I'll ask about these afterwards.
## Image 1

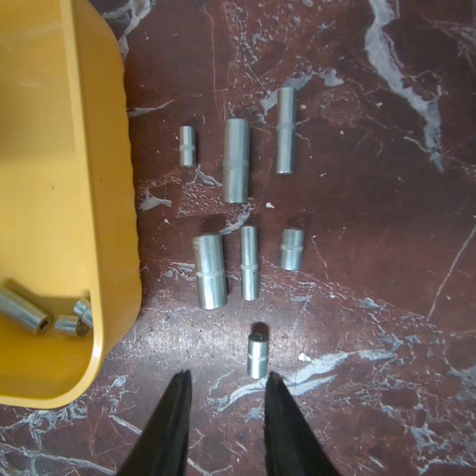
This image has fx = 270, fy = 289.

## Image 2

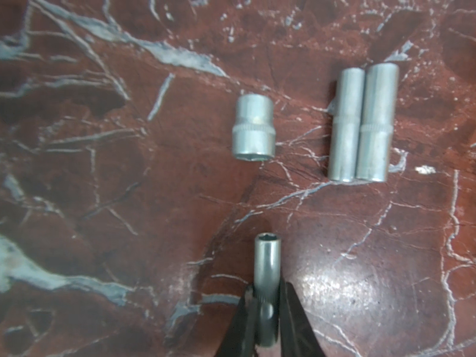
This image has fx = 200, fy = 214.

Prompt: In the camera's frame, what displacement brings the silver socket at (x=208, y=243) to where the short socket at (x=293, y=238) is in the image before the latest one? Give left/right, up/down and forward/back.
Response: right: 2.1 inches, up: 0.1 inches, back: 0.3 inches

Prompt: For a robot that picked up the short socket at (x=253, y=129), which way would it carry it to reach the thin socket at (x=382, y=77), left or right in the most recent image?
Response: right

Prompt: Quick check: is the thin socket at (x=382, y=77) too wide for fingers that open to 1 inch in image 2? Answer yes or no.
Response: no

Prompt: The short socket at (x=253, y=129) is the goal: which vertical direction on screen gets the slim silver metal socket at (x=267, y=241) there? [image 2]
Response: up

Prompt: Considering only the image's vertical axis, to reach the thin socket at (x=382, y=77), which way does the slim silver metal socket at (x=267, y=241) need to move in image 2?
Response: up

